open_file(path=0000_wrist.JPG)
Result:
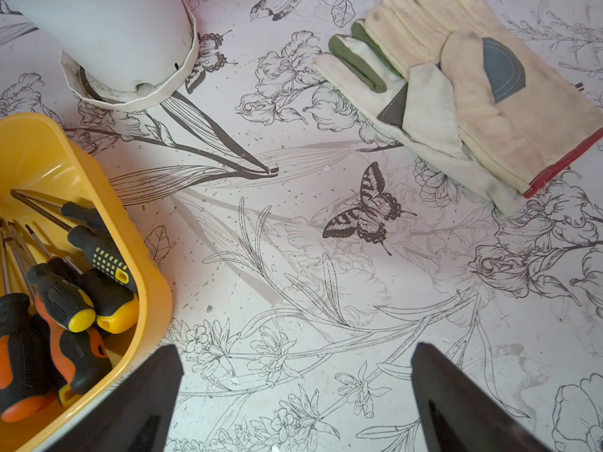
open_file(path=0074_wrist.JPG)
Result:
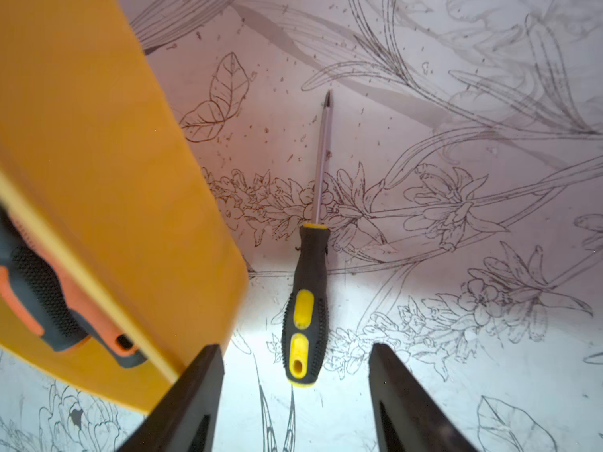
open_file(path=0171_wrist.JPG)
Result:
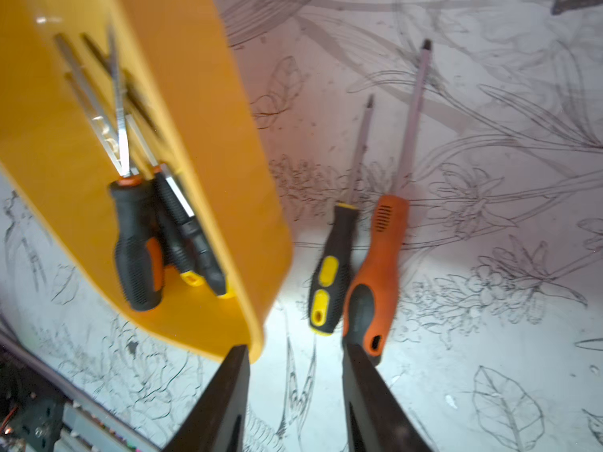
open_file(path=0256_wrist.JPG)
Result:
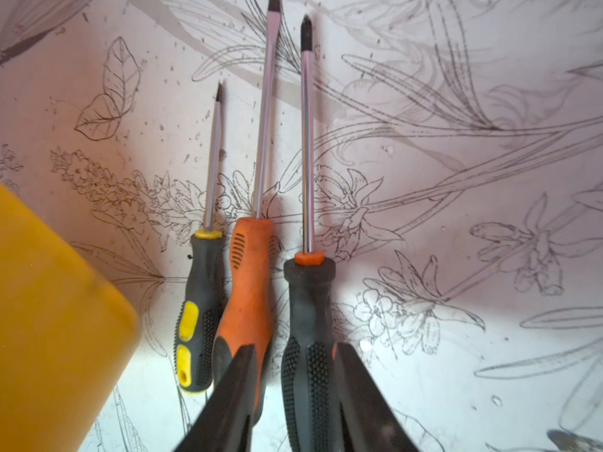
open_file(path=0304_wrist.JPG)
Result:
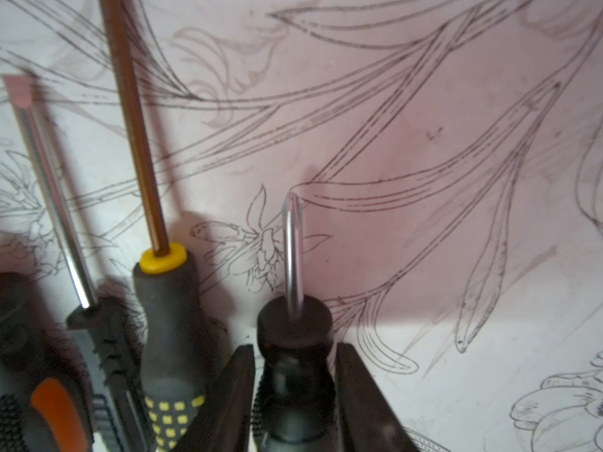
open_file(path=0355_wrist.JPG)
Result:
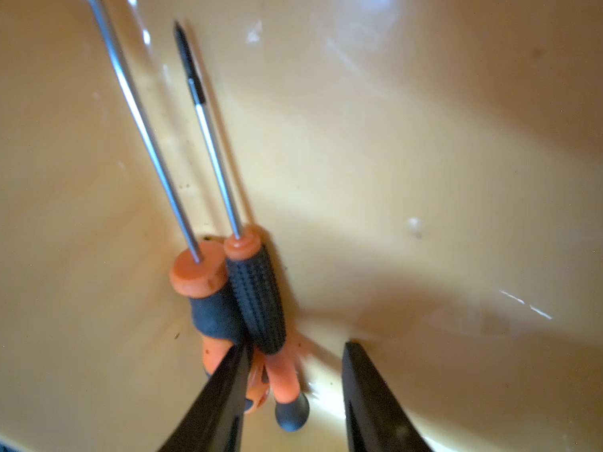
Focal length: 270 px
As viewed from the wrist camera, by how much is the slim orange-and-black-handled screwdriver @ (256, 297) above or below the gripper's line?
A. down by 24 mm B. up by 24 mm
B
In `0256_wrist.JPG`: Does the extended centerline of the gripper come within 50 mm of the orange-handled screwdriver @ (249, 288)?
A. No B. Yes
B
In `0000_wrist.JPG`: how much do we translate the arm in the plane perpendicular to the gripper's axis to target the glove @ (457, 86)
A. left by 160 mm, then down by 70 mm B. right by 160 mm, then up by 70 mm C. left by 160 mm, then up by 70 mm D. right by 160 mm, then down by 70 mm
B
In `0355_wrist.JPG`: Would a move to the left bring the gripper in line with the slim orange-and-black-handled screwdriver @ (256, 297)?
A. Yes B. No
A
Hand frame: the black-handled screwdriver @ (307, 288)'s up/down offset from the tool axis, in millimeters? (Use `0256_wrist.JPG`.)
up by 6 mm
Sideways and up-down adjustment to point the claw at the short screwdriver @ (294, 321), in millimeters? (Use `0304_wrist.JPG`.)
left by 1 mm, then up by 18 mm
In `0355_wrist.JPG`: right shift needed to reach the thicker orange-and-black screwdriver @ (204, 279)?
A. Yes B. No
B
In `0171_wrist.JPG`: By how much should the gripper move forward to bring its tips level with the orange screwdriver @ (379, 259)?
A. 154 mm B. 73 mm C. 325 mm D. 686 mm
B
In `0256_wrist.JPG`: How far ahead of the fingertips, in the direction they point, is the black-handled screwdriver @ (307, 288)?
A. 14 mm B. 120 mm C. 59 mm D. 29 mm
D
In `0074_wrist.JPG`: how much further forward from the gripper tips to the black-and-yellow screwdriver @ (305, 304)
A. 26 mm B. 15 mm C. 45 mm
C
